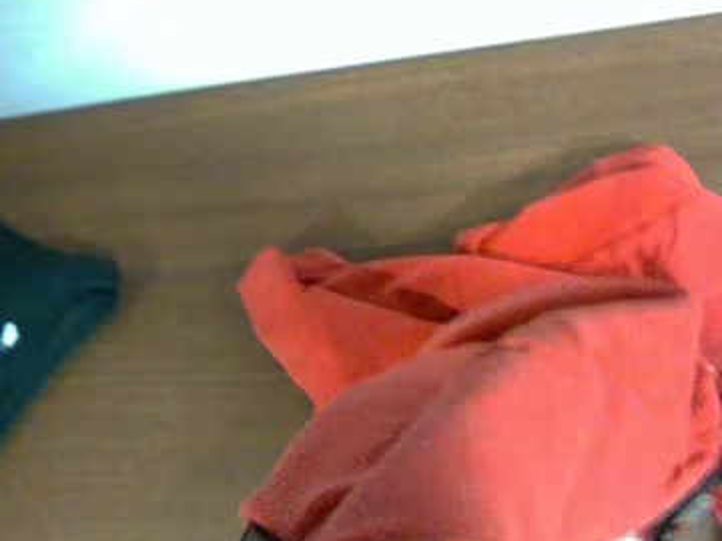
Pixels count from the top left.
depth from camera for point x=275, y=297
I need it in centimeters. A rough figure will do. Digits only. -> 42
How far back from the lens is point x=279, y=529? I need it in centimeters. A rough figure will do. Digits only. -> 8
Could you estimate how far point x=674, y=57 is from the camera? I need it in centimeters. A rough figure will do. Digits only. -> 46
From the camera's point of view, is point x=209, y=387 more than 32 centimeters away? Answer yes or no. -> Yes.
